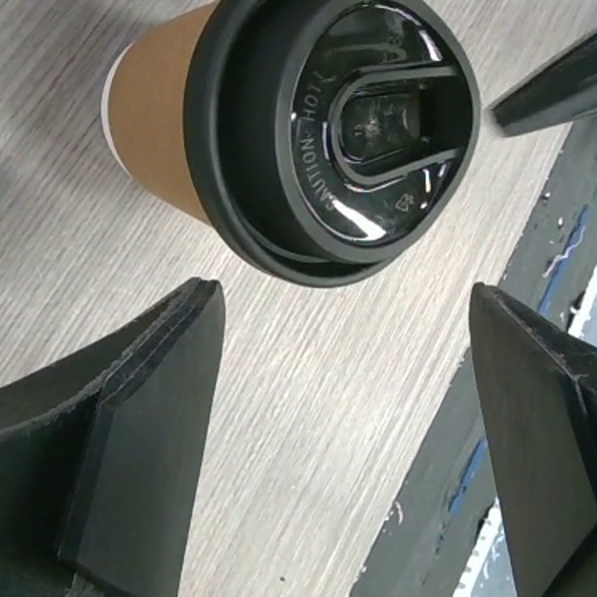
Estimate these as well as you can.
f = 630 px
the cup at pixel (298, 112) approach depth from fingertips - 2.6 cm.
the cup at pixel (298, 112) lateral displacement relative to the gripper - 1.0 cm left.
